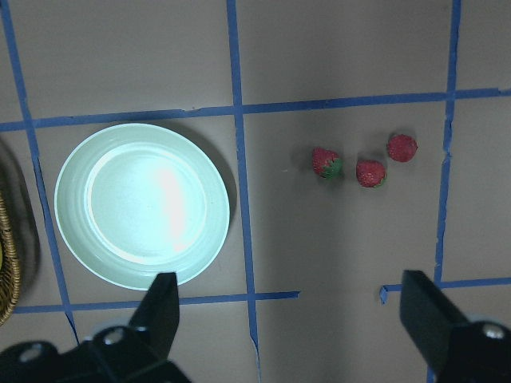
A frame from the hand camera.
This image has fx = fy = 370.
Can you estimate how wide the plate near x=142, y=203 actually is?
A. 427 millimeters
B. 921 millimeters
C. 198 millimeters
C
